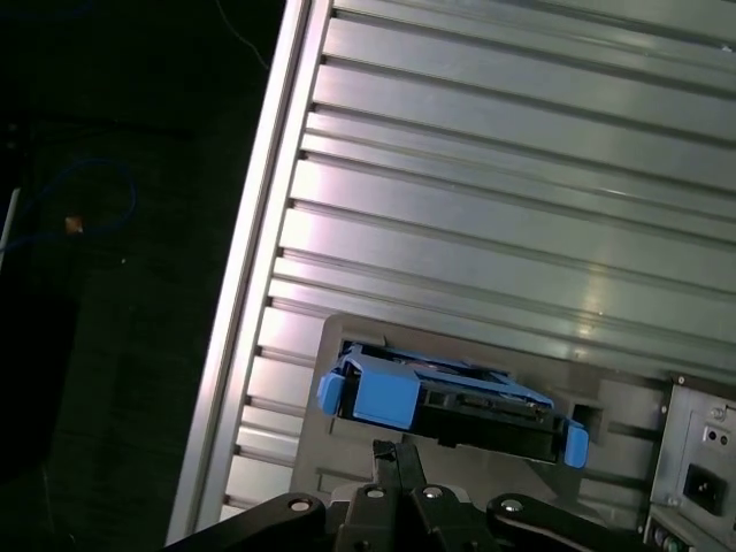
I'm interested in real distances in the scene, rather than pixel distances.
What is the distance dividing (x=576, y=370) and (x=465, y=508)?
11.11 inches

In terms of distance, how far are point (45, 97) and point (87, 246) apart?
1.348 feet

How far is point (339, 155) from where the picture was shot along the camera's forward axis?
0.362 m

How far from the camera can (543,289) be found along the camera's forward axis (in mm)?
357

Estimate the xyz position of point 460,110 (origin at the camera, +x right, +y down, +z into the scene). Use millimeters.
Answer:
(73, -136, 361)

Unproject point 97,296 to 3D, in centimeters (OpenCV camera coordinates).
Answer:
(-69.2, 3.7, 115.1)

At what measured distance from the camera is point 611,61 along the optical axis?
361 mm

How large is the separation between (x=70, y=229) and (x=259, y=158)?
1049 millimetres

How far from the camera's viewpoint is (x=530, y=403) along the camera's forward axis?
0.747 feet

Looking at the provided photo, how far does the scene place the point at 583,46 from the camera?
0.361m

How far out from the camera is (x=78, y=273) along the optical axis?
1154 mm

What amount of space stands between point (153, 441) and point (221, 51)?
1012 mm

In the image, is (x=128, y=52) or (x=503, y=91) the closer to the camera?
(x=503, y=91)

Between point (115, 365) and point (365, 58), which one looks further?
point (115, 365)

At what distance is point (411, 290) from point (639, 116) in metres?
0.230

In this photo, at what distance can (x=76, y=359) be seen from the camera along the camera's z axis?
44.98 inches

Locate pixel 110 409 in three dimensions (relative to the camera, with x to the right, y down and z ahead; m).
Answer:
(-0.649, 0.323, 1.136)

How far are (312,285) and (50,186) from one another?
1146mm

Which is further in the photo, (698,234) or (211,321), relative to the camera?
(211,321)

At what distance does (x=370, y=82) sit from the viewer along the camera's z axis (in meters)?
0.363

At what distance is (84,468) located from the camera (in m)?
1.131
